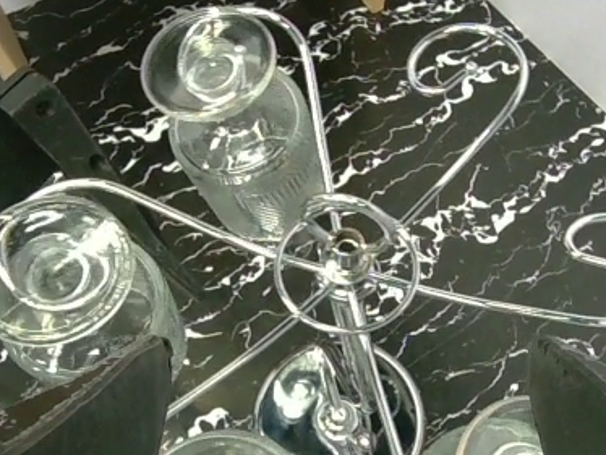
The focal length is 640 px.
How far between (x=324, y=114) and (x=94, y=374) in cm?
59.0

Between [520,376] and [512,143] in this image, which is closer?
[520,376]

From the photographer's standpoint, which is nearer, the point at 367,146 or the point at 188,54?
the point at 188,54

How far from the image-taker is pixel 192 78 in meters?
0.276

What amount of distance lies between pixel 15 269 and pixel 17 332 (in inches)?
0.96

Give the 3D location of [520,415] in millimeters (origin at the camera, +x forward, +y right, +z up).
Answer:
(205, 73, -63)

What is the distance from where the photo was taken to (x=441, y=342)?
22.05 inches

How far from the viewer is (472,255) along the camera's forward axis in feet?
1.967

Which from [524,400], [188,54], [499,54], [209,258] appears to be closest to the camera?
[524,400]

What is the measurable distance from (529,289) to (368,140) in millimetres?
224

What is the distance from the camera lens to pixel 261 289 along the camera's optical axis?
0.594 metres

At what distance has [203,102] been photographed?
0.273m

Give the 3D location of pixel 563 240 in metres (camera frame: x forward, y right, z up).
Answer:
(0.603, 0.255, -0.012)

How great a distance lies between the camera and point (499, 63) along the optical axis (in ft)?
2.326

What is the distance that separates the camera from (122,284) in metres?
0.227

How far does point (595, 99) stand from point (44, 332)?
63.8 cm

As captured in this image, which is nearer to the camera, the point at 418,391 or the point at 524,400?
the point at 524,400

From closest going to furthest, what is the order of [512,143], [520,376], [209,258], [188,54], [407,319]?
1. [188,54]
2. [520,376]
3. [407,319]
4. [209,258]
5. [512,143]

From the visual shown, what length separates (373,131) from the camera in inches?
26.48

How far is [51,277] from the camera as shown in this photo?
0.766 feet

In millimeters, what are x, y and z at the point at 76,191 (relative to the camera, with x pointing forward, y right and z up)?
(297, -101, 16)

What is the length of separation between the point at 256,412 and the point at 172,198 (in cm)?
23.4

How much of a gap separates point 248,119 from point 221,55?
2.8 cm
